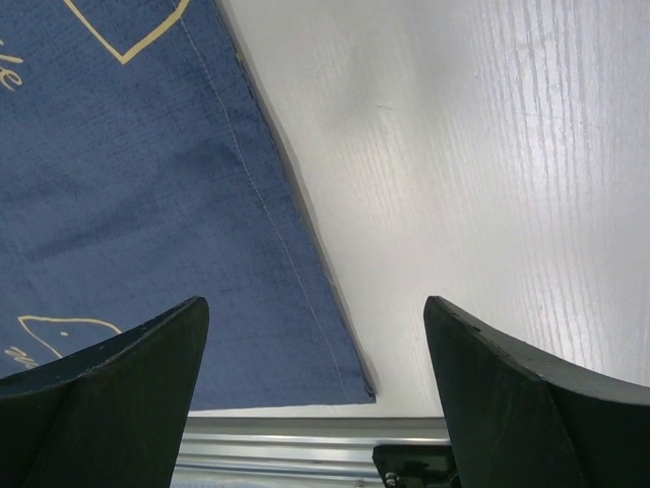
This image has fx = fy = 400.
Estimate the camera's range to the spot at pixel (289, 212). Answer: 25.6 cm from the camera.
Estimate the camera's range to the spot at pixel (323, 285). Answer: 28.2 cm from the camera.
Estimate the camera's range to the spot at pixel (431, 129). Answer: 21.3 cm from the camera.
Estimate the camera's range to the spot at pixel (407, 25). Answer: 18.9 cm from the camera.
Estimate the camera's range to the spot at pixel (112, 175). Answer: 27.5 cm from the camera.
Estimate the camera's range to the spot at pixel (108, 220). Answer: 29.7 cm from the camera.
